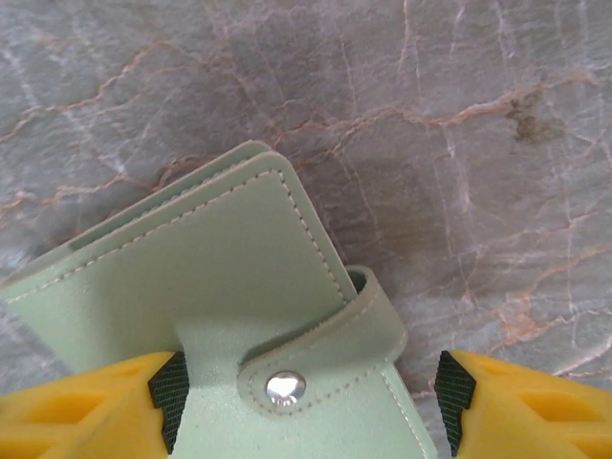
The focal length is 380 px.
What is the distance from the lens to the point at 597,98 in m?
0.092

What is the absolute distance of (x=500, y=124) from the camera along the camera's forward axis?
9.3 centimetres

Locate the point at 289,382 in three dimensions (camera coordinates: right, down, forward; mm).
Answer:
(-5, 40, 95)

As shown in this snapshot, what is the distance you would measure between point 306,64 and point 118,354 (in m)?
0.084

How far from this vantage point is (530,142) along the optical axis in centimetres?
9.5

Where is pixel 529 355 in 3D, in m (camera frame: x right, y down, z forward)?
(0.072, 0.042, 0.122)

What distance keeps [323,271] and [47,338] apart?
0.229ft

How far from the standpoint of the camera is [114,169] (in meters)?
0.091

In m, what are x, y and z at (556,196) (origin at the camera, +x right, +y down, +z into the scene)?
(0.067, -0.008, 0.101)

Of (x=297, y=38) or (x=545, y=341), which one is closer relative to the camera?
(x=297, y=38)

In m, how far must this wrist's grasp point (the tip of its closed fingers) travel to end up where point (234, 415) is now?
0.027

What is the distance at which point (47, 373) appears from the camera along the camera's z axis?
11.3cm

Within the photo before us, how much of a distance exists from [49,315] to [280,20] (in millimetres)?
87

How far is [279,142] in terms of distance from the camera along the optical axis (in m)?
0.091

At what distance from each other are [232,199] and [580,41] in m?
0.089

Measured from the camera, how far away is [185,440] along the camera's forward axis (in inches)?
4.10

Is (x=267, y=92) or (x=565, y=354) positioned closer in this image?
(x=267, y=92)

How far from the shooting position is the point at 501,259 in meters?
0.108

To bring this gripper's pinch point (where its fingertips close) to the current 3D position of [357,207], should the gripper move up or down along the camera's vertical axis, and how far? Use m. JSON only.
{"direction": "up", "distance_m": 0.040}

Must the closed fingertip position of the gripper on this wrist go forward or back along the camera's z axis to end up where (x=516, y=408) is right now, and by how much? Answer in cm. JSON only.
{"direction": "back", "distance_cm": 3.1}

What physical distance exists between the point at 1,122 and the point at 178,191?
43mm

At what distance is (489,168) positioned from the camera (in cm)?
9.7

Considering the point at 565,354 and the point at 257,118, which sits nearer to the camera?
the point at 257,118

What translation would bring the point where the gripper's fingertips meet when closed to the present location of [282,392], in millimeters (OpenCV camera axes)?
(-7, 8, 3)

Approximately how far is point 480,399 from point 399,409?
3.8 cm
